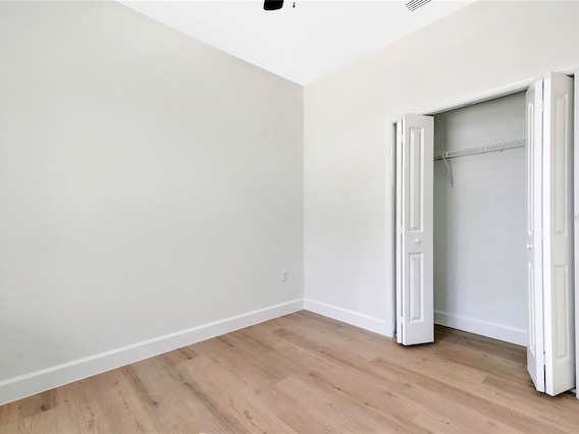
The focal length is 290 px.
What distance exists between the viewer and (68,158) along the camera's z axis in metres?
2.09

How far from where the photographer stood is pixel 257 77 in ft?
10.9

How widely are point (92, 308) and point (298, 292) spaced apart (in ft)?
7.53

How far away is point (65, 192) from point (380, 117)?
292cm

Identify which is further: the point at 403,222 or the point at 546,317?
the point at 403,222

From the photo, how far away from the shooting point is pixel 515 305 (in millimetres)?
2773

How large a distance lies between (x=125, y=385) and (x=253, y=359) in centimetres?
97

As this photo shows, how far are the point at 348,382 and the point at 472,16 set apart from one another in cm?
310

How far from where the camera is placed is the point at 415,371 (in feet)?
7.53

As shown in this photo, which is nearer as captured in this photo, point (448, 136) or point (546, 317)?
point (546, 317)

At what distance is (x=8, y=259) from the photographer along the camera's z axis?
1859 millimetres

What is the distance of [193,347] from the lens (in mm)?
2664

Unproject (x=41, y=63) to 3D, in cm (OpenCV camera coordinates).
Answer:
(-176, -109, 198)

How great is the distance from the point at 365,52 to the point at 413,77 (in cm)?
64

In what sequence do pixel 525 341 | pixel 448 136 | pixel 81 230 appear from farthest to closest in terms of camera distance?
pixel 448 136 > pixel 525 341 > pixel 81 230

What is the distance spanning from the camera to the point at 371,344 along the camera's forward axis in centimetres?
277

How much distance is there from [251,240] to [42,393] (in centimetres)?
208

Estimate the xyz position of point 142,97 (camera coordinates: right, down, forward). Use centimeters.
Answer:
(-128, -103, 245)

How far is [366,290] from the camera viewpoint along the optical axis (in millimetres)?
3194

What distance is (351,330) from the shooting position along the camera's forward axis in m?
3.13

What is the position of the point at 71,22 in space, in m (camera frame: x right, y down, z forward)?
(-1.63, -1.46, 2.10)

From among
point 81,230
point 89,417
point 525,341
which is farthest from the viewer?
point 525,341

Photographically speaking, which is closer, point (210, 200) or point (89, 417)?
point (89, 417)
